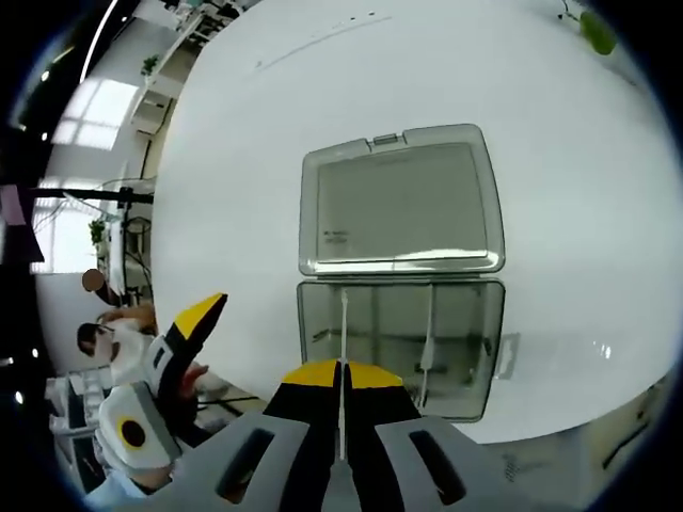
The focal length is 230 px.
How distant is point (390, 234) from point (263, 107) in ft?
0.946

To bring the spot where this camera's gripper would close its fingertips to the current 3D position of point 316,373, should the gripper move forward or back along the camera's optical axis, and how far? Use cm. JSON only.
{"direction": "back", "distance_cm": 3.2}

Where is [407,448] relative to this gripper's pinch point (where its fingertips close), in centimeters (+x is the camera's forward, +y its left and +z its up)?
(-7.9, -1.4, 0.8)

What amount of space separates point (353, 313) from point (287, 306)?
3.29 inches

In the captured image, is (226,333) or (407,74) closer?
(407,74)

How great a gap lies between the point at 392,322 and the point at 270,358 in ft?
0.575

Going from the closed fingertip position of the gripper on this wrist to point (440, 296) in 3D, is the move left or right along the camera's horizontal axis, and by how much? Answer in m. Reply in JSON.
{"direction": "right", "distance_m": 0.079}

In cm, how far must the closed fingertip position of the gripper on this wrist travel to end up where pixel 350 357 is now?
9.9

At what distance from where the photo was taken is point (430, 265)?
154 mm

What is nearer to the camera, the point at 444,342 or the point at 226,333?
the point at 444,342

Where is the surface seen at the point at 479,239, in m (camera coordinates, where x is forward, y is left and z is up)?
(0.140, -0.098, 0.016)

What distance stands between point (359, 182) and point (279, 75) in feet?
0.901

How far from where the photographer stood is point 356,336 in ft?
0.700

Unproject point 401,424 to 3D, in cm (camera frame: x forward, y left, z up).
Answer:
(5.9, -2.0, -5.4)

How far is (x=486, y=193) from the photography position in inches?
5.31

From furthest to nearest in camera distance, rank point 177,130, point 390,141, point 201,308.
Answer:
1. point 177,130
2. point 390,141
3. point 201,308

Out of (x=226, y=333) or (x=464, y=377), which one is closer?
(x=464, y=377)

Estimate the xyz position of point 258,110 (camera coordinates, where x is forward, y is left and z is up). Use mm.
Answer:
(278, 131, 236)

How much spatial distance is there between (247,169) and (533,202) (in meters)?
0.344

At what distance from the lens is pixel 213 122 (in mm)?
341

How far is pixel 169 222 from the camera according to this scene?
423 millimetres

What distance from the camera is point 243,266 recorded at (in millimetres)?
286

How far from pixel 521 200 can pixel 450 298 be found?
0.109 meters

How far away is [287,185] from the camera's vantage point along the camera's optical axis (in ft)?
0.817

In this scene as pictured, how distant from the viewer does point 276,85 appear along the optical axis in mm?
263

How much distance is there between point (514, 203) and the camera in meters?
0.147

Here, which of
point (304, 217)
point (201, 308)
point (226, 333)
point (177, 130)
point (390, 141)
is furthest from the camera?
point (177, 130)
